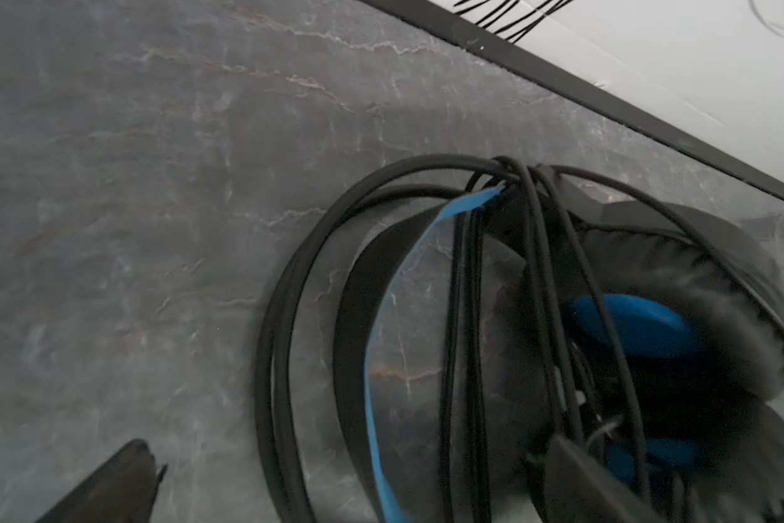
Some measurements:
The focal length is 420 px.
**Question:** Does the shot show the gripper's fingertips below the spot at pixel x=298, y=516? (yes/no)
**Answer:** No.

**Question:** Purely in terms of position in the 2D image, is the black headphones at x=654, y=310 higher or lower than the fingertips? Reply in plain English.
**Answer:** In the 2D image, the black headphones at x=654, y=310 appears higher than the fingertips.

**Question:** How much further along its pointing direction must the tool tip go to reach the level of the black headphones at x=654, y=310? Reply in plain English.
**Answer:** Ignoring sideways offset, the black headphones at x=654, y=310 are ahead of the fingertips along the tool axis by 7.8 cm.

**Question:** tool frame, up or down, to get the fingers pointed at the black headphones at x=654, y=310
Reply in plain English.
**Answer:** For pointing at the black headphones at x=654, y=310, the required vertical shift in the gripper's own frame is down.

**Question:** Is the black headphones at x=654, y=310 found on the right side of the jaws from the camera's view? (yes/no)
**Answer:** Yes.

